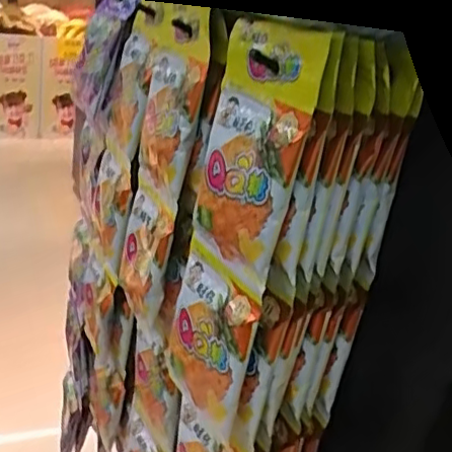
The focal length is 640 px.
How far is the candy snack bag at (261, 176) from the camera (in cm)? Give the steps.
Opposite edges: (295, 27), (236, 284)
Actual span ~ 15.8 cm
Apparent span = sqrt((295 - 236)**2 + (284 - 27)**2) = 264 px
Depth = focal length * actual span / apparent span = 640 * 15.8 / 264 = 38.3 cm
